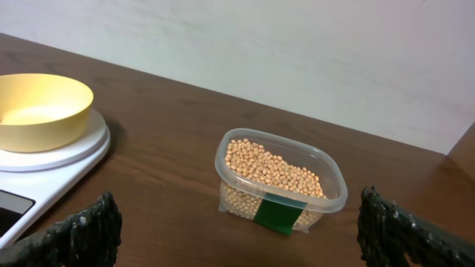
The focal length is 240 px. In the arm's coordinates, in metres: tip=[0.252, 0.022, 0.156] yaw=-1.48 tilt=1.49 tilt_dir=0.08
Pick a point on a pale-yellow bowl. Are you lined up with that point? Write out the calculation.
Pale-yellow bowl: at (45, 99)
Spot straight below the gripper: below the image
Offset right in the image ≈ -0.235 m
Offset up in the image ≈ 0.221 m
Image right, in the arm's axes = (cos(yaw), sin(yaw)) = (cos(-1.48), sin(-1.48)) = (0.091, -0.996)
Image up, in the arm's axes = (-sin(yaw), cos(yaw)) = (0.996, 0.091)
Move = offset right × image right + offset up × image up = -0.235 × (0.091, -0.996) + 0.221 × (0.996, 0.091) = (0.199, 0.254) m
Goal = tip + move = (0.252, 0.022) + (0.199, 0.254) = (0.451, 0.276) m
Distance to move = √(0.199² + 0.254²) = 0.323 m
Lined up (within 0.02 m)? 0.323 ≥ 0.02, so no
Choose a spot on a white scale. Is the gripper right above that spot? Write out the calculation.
White scale: at (40, 174)
Spot straight below the gripper: below the image
Offset right in the image ≈ -0.190 m
Offset up in the image ≈ 0.135 m
Image right, in the arm's axes = (cos(yaw), sin(yaw)) = (cos(-1.48), sin(-1.48)) = (0.091, -0.996)
Image up, in the arm's axes = (-sin(yaw), cos(yaw)) = (0.996, 0.091)
Move = offset right × image right + offset up × image up = -0.190 × (0.091, -0.996) + 0.135 × (0.996, 0.091) = (0.117, 0.202) m
Goal = tip + move = (0.252, 0.022) + (0.117, 0.202) = (0.369, 0.224) m
Distance to move = √(0.117² + 0.202²) = 0.233 m
Lined up (within 0.02 m)? 0.233 ≥ 0.02, so no
